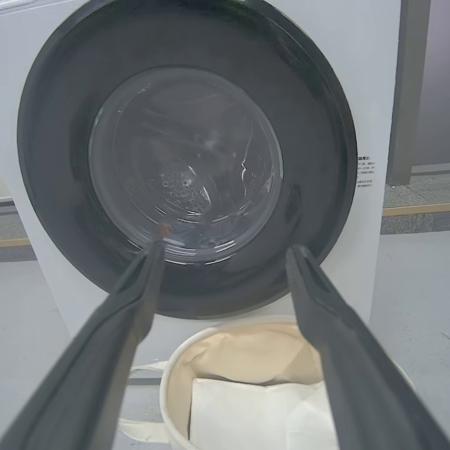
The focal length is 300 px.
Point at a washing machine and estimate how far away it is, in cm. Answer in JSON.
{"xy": [185, 114], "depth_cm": 45.3}
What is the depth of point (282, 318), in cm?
56.0
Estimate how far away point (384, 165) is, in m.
0.454
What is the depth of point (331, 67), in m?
0.369
